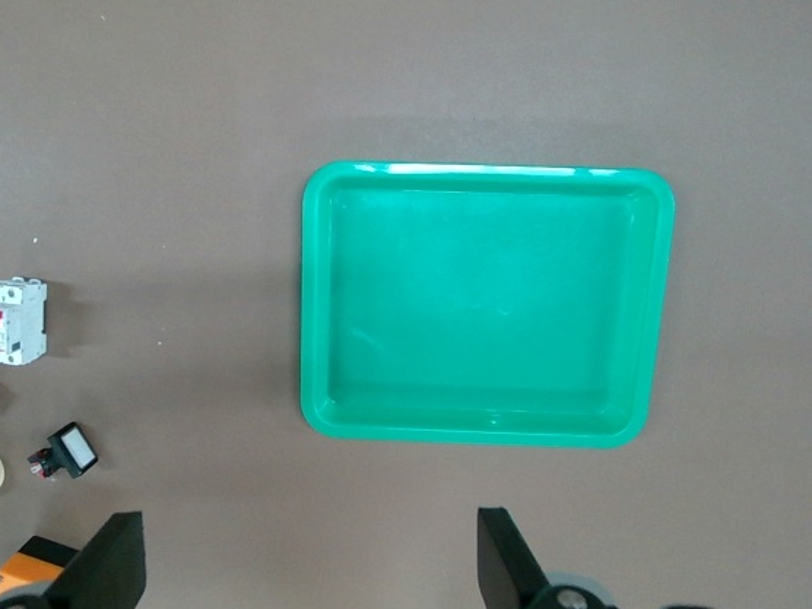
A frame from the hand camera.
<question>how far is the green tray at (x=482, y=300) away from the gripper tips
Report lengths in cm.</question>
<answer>About 41.5cm</answer>
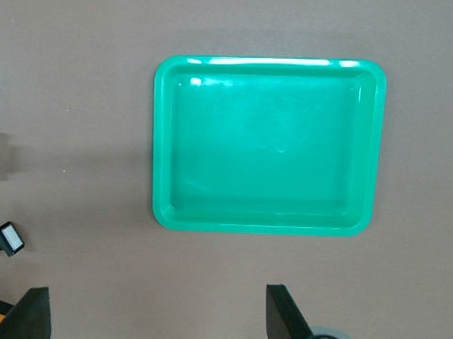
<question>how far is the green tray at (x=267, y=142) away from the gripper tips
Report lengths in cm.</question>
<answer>About 43.5cm</answer>
